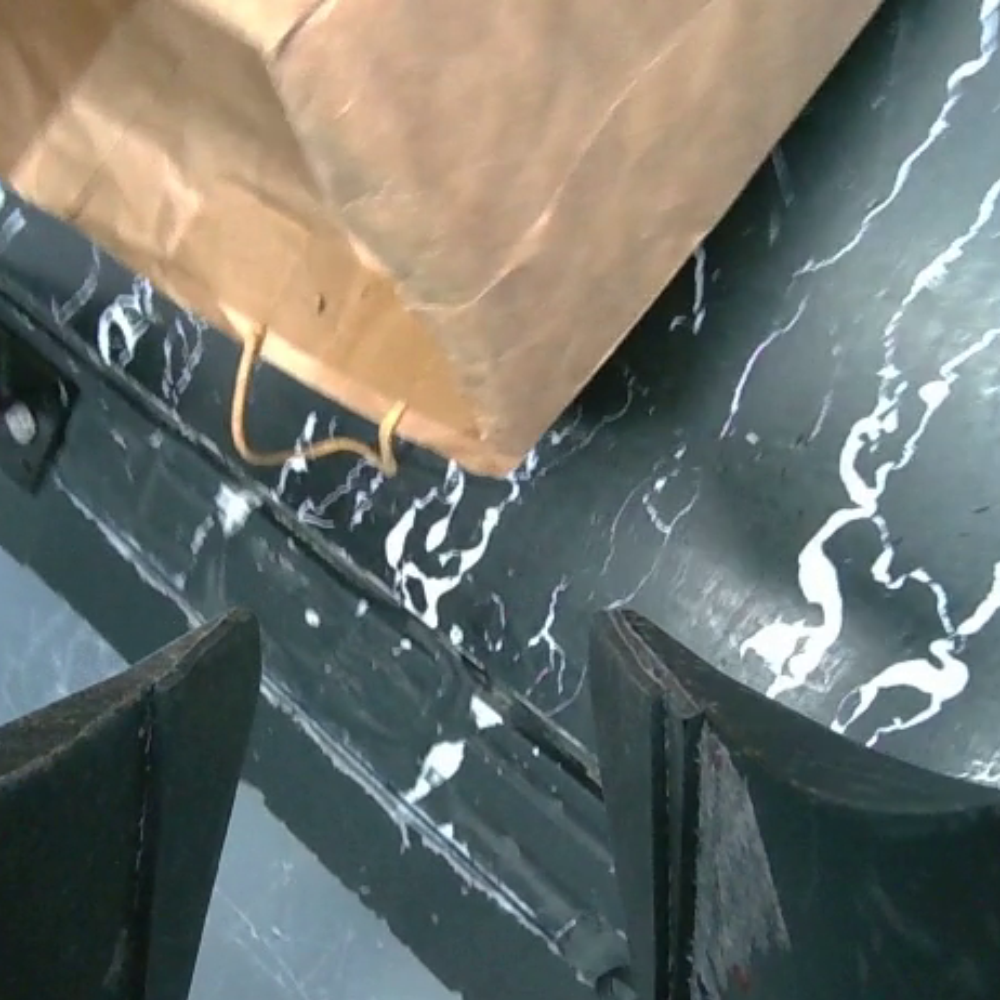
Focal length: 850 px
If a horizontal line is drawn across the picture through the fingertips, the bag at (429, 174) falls above it.
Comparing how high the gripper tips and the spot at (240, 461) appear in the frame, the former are lower.
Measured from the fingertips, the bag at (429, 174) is 3in away.
